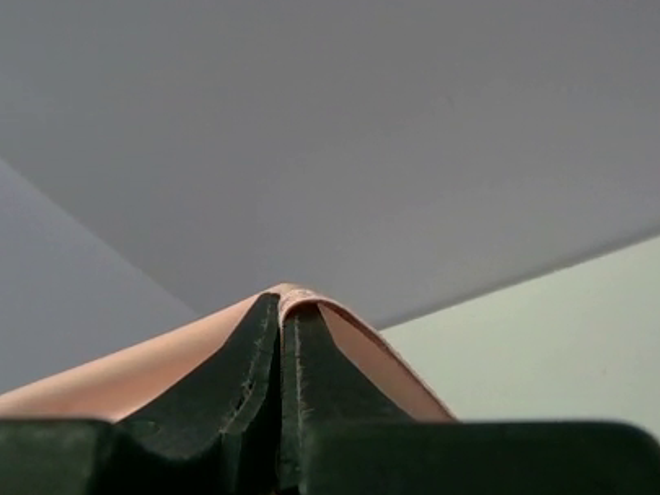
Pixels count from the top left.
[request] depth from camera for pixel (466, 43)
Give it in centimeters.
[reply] 73.4cm
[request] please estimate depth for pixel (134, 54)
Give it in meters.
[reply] 0.823m
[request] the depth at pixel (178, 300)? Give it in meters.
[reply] 1.186m
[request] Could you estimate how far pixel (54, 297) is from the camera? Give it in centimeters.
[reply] 103.8cm
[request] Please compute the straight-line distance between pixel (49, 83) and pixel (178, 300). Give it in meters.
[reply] 0.460m
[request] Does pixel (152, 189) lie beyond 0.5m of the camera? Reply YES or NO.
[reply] YES
